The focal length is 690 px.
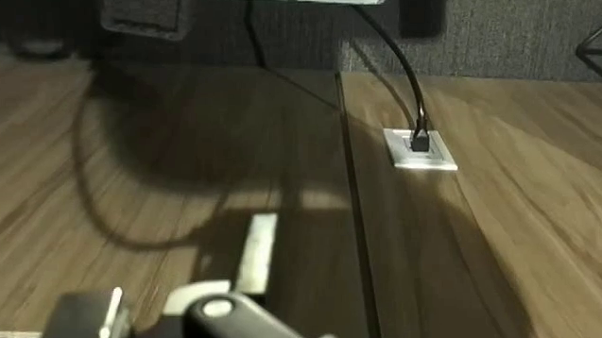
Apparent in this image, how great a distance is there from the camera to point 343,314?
1.884 feet

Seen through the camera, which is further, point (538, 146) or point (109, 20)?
point (538, 146)

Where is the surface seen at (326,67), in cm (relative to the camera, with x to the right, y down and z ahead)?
(4.9, -19.1, 129.7)

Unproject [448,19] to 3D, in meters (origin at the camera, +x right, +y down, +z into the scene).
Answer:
(0.278, -0.282, 1.287)

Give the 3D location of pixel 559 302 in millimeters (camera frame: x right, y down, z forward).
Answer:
(230, 119, 603)

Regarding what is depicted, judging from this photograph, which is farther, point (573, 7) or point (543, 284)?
point (573, 7)

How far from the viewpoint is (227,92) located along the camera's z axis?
45.82 inches

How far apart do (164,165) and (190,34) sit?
0.503m

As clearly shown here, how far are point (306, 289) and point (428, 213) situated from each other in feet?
0.688

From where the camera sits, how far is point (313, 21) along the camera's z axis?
1270 millimetres

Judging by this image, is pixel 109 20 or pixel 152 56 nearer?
pixel 109 20

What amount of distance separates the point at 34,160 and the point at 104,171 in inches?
3.64

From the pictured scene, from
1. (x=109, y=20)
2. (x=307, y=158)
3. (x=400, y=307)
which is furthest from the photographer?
(x=307, y=158)

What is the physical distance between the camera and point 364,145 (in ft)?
3.099

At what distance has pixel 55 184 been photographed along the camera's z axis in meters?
0.811

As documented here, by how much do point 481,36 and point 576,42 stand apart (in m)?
0.183

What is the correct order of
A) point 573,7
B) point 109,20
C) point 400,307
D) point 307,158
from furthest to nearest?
1. point 573,7
2. point 307,158
3. point 400,307
4. point 109,20

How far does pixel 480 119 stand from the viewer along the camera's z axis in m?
1.082

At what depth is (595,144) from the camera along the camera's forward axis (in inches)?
38.93

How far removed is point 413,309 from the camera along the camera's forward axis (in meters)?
0.589

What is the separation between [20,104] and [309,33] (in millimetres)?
505

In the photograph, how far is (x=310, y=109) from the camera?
108.7cm

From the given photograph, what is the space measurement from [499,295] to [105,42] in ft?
3.166
